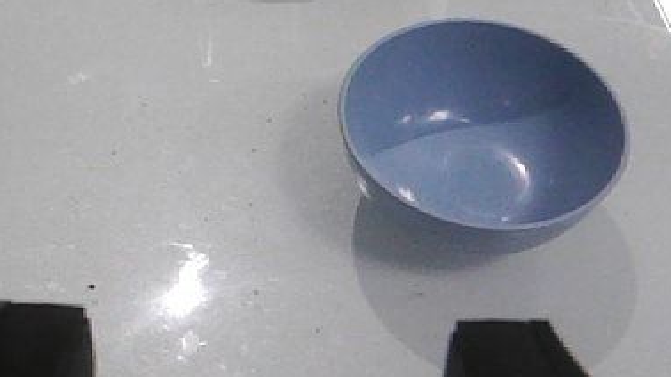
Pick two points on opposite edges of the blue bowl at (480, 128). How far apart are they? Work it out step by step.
Real span ≈ 13.3 cm
Edge pixels: (344, 81), (618, 175)
Span in pixels = sqrt((618 - 344)^2 + (175 - 81)^2) = 290 px
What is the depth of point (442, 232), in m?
0.38
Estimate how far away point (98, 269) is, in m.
0.42
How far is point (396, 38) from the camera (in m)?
0.45
